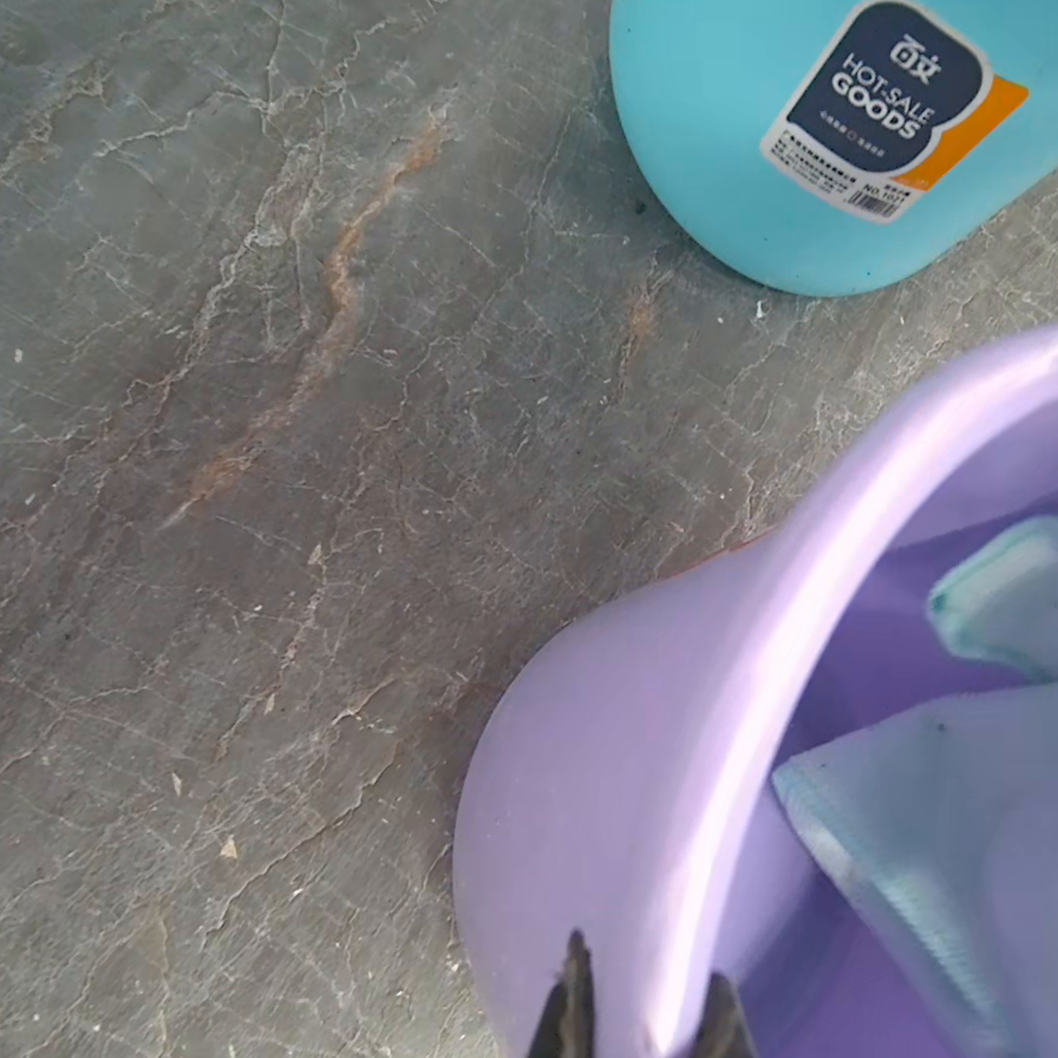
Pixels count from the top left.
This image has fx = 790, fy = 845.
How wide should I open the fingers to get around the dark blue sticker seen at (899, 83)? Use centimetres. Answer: 3.7
